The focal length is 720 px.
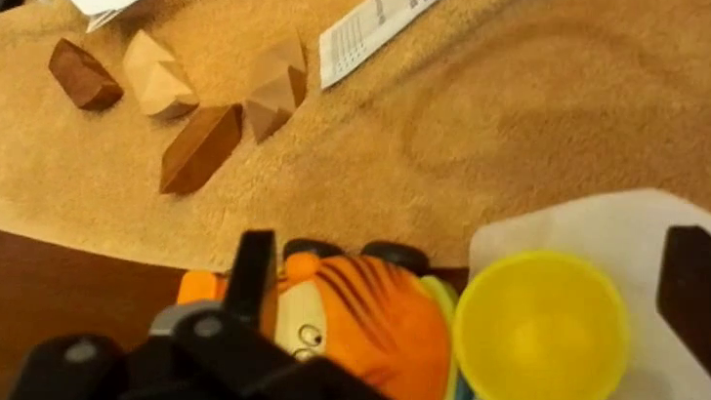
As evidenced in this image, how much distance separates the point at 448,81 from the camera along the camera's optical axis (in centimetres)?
33.4

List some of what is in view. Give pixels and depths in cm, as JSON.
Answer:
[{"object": "cup", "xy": [541, 330], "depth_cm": 25.4}, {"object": "toy", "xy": [384, 321], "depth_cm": 26.5}]

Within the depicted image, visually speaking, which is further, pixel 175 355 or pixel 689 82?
pixel 689 82

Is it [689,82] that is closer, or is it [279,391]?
[279,391]

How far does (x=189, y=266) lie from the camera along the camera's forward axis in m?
0.400

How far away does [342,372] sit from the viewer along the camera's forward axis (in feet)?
0.318

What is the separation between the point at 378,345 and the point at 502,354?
1.72 inches

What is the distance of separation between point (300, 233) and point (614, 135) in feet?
0.503

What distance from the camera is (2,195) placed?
51.6cm

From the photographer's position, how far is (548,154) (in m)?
0.299

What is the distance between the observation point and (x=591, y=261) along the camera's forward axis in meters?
0.267

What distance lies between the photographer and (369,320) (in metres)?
0.265

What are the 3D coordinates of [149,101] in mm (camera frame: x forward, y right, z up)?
(422, -123, 59)

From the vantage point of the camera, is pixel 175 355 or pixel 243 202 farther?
pixel 243 202

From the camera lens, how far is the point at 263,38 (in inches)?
16.39

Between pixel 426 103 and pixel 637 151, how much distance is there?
3.88 inches

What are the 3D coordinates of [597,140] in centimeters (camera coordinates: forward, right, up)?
(28.9, 9.7, 2.4)

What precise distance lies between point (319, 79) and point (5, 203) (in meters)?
0.278
